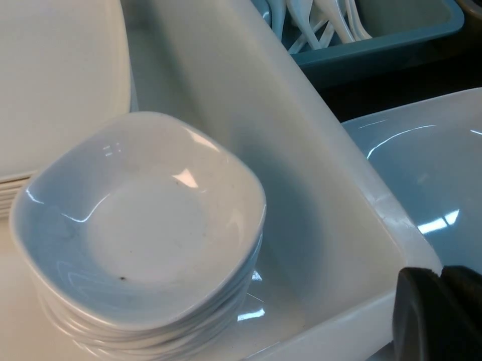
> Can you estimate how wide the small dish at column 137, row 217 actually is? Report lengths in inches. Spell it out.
five inches
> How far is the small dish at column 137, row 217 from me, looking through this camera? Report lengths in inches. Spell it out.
eleven inches
